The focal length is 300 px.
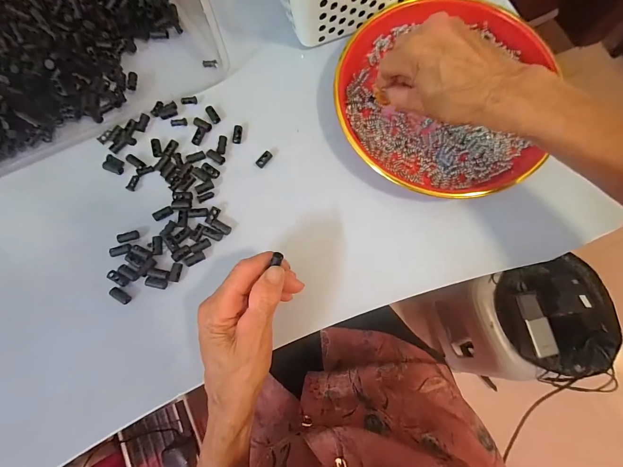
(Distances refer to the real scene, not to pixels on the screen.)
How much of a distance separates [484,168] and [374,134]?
0.11 m

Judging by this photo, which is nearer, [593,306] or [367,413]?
[367,413]

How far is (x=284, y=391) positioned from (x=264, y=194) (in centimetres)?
25.4

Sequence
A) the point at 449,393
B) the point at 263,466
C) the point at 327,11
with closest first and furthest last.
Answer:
the point at 327,11, the point at 263,466, the point at 449,393

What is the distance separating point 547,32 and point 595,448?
1.64 metres

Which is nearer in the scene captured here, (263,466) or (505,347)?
(263,466)

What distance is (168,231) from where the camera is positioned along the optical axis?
0.959 ft

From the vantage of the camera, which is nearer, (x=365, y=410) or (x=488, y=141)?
(x=488, y=141)

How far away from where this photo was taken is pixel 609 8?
1169 mm

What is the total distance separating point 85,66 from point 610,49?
1783mm

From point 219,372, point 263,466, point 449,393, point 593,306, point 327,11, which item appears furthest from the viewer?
point 593,306

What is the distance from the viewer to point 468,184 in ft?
0.98

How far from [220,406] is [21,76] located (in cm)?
36.4

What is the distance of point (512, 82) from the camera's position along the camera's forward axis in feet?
0.73

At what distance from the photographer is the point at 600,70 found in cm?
126.8

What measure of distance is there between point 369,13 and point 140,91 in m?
0.26

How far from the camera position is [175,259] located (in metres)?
0.29

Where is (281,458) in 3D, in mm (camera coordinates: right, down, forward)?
(-34, 253, 339)

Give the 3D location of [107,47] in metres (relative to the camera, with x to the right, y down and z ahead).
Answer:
(-0.220, -0.200, 0.324)

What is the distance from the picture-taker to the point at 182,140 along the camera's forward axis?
315 mm

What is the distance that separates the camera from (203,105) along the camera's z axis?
32.8 centimetres

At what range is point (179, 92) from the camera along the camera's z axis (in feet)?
1.08

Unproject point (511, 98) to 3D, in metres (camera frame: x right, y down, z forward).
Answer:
(0.147, -0.099, 0.221)
